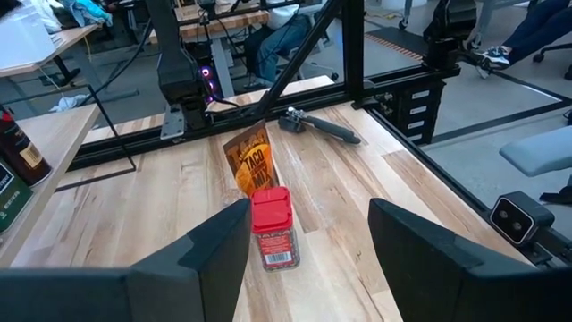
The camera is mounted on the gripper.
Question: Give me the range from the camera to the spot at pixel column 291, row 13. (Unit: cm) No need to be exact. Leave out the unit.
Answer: 200

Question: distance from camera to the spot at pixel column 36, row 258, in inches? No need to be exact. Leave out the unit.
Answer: 17

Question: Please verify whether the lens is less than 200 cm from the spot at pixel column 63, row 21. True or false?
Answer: false

